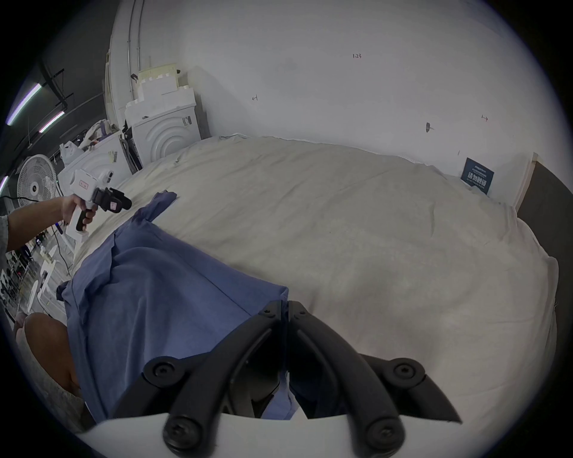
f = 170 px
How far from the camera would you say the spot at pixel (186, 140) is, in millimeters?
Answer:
It's about 1105 millimeters away.
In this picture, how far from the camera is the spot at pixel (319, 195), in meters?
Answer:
The spot at pixel (319, 195) sits about 0.353 meters away.
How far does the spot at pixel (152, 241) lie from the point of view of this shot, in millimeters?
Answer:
About 259 millimeters from the camera.
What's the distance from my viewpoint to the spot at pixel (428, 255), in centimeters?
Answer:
About 21.1 centimeters.
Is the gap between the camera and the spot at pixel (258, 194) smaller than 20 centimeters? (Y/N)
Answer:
N.
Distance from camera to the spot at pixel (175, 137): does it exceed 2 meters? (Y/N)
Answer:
N.
